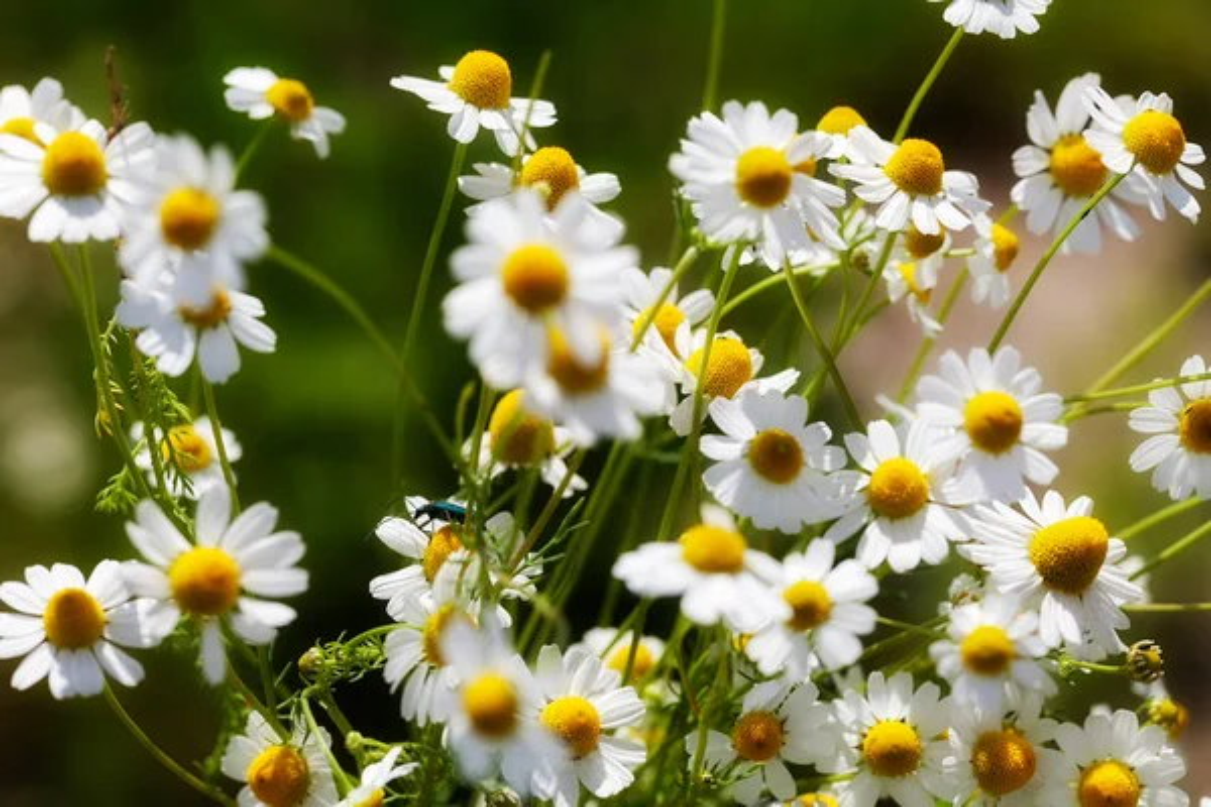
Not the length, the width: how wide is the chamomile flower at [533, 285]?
2.0 cm.
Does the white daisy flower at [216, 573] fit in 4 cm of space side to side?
Yes.
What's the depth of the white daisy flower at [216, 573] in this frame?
23.9 cm.
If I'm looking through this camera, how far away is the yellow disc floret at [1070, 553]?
26.4 cm.
